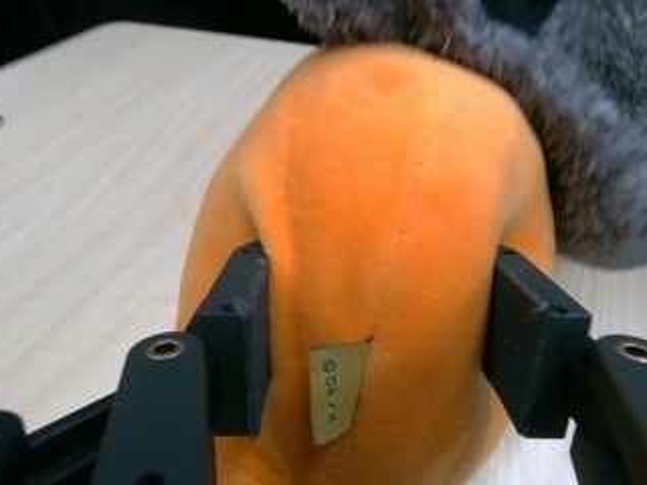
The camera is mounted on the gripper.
Estimate the depth separation of the grey fur located at column 552, row 112 relative to the orange plush located at column 389, row 233. How much farther the grey fur located at column 552, row 112 is than the orange plush located at column 389, row 233 from the camera: 32 mm.
Quick one: depth of the small tan label located at column 338, row 389? Measured from the camera, the small tan label located at column 338, row 389 is 82 mm away.
How much distance lies between the orange plush located at column 389, row 233 and the small tan label located at column 338, row 389, point to point? The Euclidean distance from the orange plush located at column 389, row 233 to the small tan label located at column 338, row 389 measures 31 mm.
Depth to the spot at pixel column 565, row 304, please. The distance between the lens and the spot at pixel column 565, row 304 is 72 mm.
how far away is the spot at pixel column 522, row 397 from the camera in this shot The camera is separated from the spot at pixel column 522, row 397 by 75 mm.
Kindly provide the distance between the spot at pixel column 229, row 429 and the grey fur located at column 552, row 112. The segment joining the spot at pixel column 229, row 429 and the grey fur located at column 552, row 112 has a length of 108 mm.
What's the camera depth reading for the spot at pixel column 330, row 263? The depth of the spot at pixel column 330, row 263 is 84 mm.
